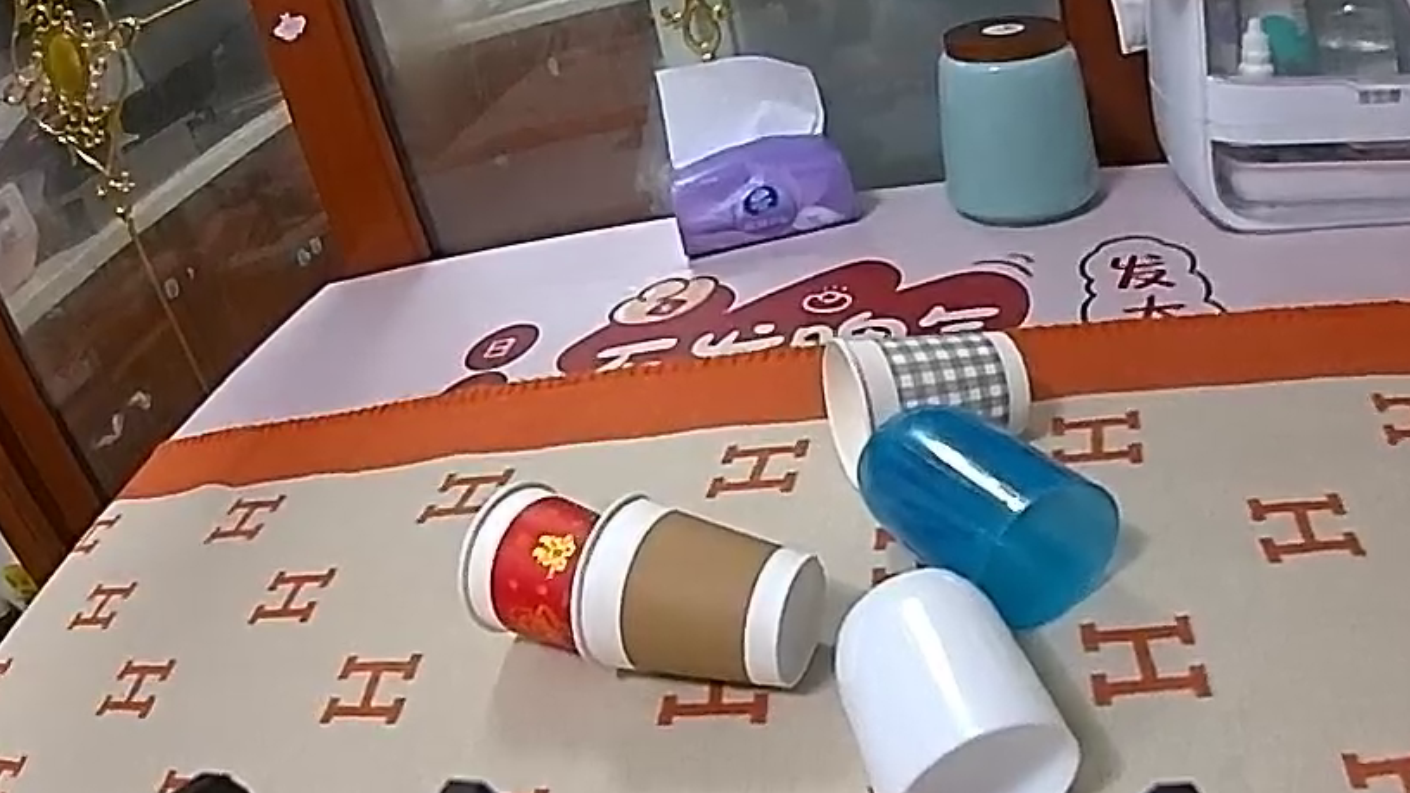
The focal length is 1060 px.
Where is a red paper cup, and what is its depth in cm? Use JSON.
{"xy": [520, 565], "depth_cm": 42.5}
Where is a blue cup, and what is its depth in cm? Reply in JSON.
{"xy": [952, 488], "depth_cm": 41.6}
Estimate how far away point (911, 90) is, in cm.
82.1
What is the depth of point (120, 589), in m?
0.578
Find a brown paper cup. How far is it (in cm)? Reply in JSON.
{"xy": [685, 596], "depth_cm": 39.9}
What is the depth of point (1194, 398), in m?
0.526
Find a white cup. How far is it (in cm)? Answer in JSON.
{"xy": [963, 736], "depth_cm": 31.1}
